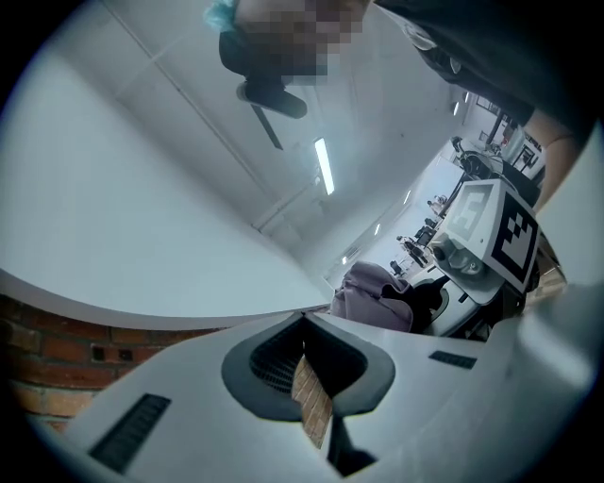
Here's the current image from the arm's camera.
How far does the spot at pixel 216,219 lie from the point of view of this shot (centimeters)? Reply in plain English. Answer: 106 cm from the camera.
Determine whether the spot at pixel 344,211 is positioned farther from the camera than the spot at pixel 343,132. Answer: Yep.
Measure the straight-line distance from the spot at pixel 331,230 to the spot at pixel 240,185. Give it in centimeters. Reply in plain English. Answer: 245 cm or so.
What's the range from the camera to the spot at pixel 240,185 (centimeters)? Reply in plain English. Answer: The camera is 184 cm from the spot at pixel 240,185.
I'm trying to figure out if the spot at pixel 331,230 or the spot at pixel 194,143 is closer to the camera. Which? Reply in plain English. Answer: The spot at pixel 194,143, by the look of it.
